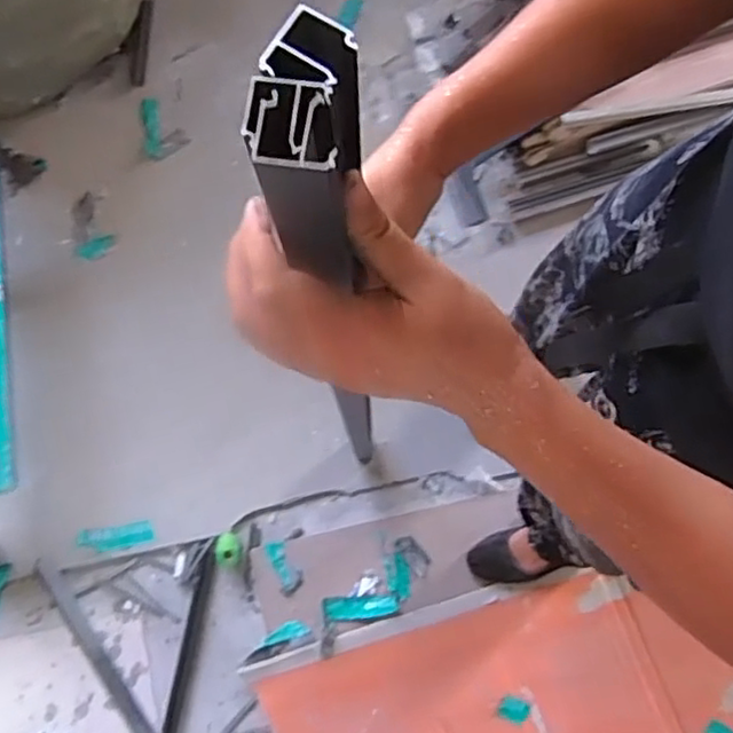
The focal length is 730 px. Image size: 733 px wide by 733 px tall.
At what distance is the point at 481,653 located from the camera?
1316mm

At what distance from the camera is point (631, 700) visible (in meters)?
1.348

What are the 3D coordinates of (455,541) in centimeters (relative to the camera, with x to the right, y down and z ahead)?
(16.4, 32.5, 136.5)

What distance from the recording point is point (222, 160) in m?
1.558

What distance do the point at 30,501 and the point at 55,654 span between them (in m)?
0.286

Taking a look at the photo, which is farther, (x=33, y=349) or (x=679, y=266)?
(x=33, y=349)

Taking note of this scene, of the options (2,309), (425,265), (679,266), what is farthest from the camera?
(2,309)

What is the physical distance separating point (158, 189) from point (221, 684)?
0.990 meters

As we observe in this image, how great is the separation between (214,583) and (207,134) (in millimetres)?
931

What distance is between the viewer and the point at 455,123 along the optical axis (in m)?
0.436

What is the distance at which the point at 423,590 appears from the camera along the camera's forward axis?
134.5 centimetres

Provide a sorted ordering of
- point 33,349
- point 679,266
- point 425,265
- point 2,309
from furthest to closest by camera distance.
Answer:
point 33,349, point 2,309, point 679,266, point 425,265

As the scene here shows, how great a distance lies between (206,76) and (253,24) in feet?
0.514

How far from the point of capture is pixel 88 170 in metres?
1.544

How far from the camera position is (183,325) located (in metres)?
1.554

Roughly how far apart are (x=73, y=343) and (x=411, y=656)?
89.6cm

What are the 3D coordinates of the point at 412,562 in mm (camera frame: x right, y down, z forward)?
(85, 364, 1355)

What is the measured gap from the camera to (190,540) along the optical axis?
1385 mm

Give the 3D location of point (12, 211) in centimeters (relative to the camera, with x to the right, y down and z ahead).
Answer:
(-74.4, -32.5, 152.3)

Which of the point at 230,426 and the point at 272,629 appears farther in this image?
the point at 230,426

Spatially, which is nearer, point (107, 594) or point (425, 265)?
point (425, 265)

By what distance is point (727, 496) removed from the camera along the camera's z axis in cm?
37.0

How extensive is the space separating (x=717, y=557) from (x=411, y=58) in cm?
148.3
